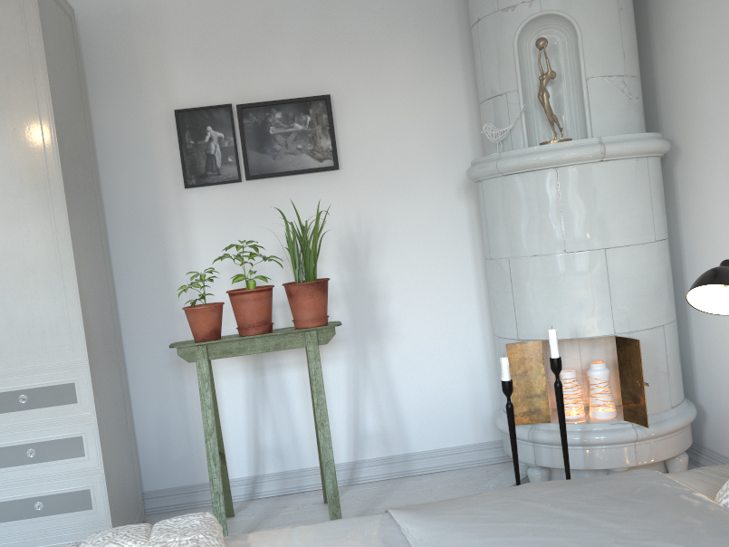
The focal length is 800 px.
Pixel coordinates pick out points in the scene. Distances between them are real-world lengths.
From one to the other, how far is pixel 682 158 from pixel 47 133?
237 cm

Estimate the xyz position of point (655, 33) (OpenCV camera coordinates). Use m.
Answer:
(1.16, -0.96, 3.28)

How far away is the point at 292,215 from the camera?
140 inches

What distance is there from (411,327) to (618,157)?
3.96ft

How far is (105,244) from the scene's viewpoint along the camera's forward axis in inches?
131

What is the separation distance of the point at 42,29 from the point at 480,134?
189 cm

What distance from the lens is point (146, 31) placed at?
11.4 feet

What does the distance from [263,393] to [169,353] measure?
45cm

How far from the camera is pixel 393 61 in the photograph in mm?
3599

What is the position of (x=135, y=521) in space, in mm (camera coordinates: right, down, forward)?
(-929, 1005, 3208)

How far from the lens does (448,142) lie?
12.0 ft

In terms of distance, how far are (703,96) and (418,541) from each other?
226cm

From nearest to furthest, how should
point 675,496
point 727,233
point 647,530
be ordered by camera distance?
point 647,530, point 675,496, point 727,233

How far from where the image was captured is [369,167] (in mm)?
3602

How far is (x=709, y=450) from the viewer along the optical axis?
3250mm

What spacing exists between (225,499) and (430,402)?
101cm

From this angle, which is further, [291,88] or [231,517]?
[291,88]

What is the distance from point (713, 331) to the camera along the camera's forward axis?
10.2 feet

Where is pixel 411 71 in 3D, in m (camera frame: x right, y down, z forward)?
(0.21, -0.90, 3.61)

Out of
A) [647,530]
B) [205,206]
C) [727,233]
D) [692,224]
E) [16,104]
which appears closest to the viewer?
[647,530]

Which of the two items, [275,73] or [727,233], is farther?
[275,73]

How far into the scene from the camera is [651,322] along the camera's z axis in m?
2.99
